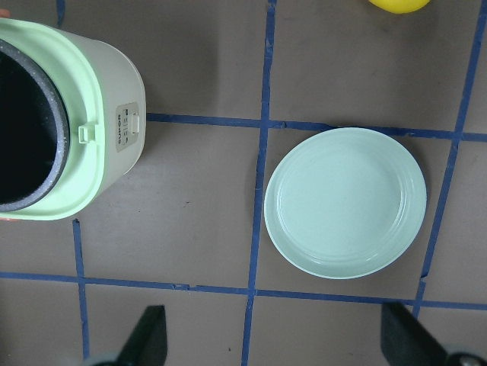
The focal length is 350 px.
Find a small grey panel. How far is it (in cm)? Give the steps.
Location: (125, 126)
Endpoints: (127, 104), (127, 146)
Size in the image = 146 - 104 = 42 px
True size ≈ 4.1 cm
Distance from the camera = focal length × true size / size in the image = 350 × 4.1 / 42 = 34.2 cm
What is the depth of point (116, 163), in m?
0.328
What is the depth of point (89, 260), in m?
0.498
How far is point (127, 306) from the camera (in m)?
0.518
